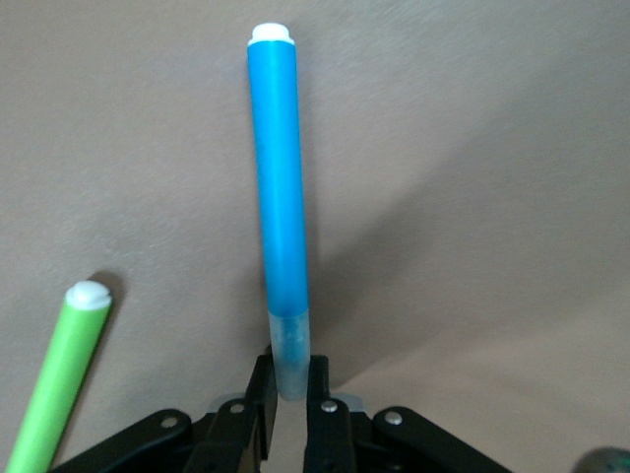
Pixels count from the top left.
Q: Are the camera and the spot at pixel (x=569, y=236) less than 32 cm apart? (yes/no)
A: Yes.
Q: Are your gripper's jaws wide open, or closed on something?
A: The jaws are closed on an object.
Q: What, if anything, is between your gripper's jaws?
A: A blue marker-like stick with a white end is between the jaws.
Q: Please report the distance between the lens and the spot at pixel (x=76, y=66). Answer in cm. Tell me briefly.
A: Looks like 13.2 cm.
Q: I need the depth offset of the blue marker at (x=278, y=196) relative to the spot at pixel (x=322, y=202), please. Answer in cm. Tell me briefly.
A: -2.5 cm.
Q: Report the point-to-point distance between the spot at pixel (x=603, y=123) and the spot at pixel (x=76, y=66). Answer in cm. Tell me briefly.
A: My estimate is 19.2 cm.
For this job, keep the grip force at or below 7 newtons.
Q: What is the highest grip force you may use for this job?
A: The highest grip force allowed is 7 newtons.
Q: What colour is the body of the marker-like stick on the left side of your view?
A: Bright green
